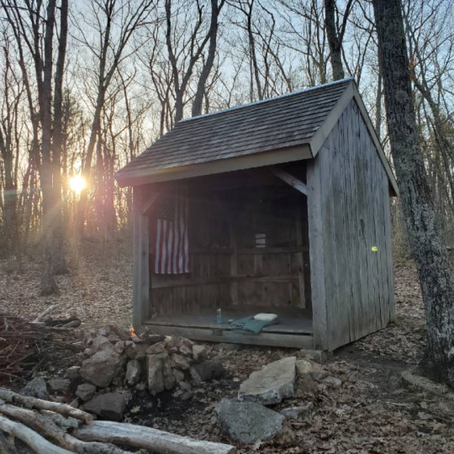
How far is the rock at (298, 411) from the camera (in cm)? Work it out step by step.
Endpoints: (280, 412), (313, 405)
Actual size ≈ 32.5 cm
Size in pixels = sqrt((313 - 280)^2 + (412 - 405)^2) = 34 px
Focal length ≈ 410 px
Depth = focal length * actual size / size in pixels = 410 * 32.5 / 34 = 391.9 cm
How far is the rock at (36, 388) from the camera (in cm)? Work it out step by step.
Endpoints: (20, 391), (48, 391)
Actual size ≈ 30.6 cm
Size in pixels = 48 - 20 = 28 px
Depth = focal length * actual size / size in pixels = 410 * 30.6 / 28 = 448.1 cm
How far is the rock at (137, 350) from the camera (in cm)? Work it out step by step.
Endpoints: (124, 346), (148, 346)
Actual size ≈ 28.6 cm
Size in pixels = 148 - 124 = 24 px
Depth = focal length * actual size / size in pixels = 410 * 28.6 / 24 = 488.6 cm
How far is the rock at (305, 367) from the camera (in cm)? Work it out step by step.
Endpoints: (296, 367), (313, 367)
Actual size ≈ 19.6 cm
Size in pixels = 313 - 296 = 17 px
Depth = focal length * actual size / size in pixels = 410 * 19.6 / 17 = 472.7 cm
